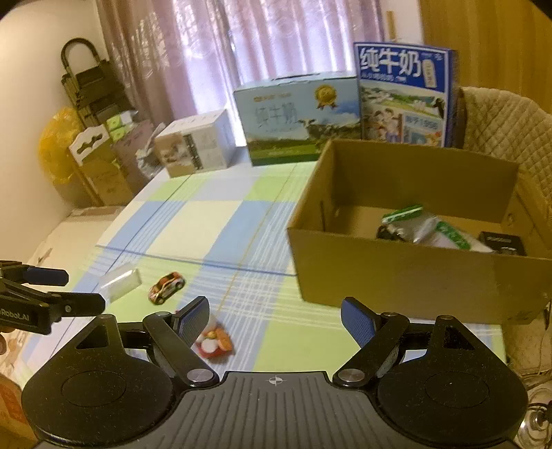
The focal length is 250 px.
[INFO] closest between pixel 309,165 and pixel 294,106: Pixel 294,106
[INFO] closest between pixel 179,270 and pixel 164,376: Pixel 164,376
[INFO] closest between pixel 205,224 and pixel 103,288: Pixel 103,288
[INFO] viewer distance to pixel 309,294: 12.3 inches
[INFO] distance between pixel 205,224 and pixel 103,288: 9.3 inches
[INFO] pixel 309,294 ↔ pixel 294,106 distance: 16.0 inches
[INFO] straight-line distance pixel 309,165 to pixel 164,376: 22.9 inches
